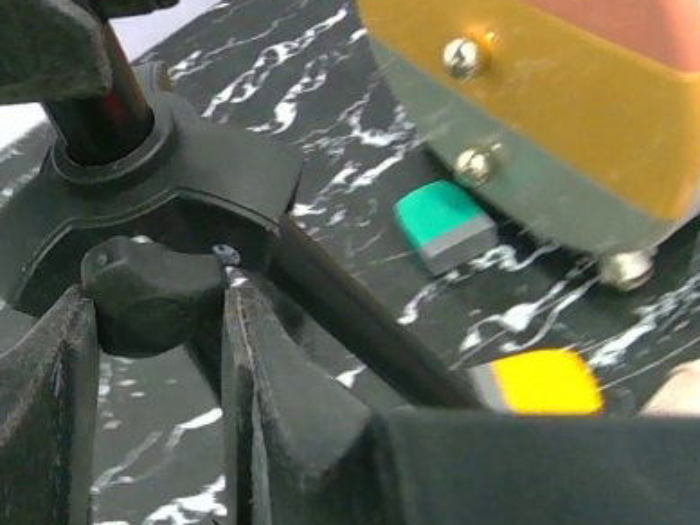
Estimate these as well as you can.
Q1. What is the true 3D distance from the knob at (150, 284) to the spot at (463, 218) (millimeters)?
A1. 358 mm

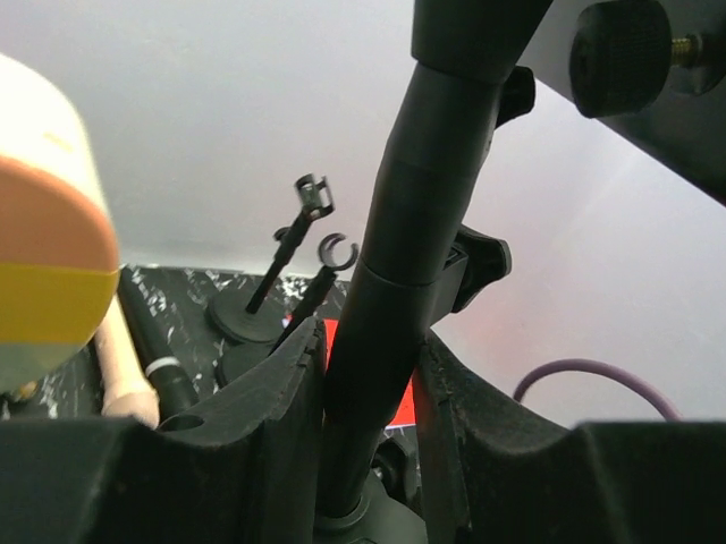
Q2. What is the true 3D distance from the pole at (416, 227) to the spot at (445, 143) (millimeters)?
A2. 18 mm

